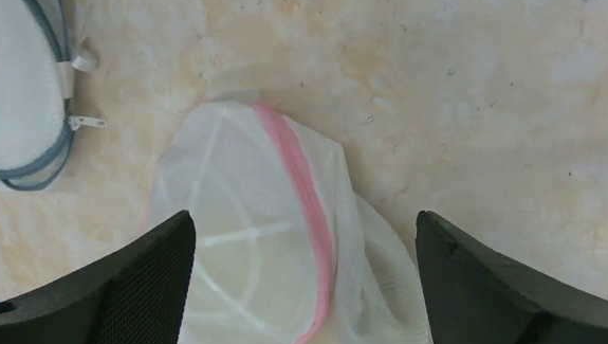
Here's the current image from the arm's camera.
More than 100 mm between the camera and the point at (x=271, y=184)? yes
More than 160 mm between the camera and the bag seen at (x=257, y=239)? yes
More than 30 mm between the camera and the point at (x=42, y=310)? yes
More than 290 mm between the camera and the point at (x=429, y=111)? no
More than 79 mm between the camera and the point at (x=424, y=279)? yes
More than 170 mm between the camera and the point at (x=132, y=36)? yes
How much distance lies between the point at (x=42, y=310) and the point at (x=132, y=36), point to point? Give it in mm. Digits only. 252
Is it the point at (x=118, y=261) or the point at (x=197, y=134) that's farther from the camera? point at (x=197, y=134)
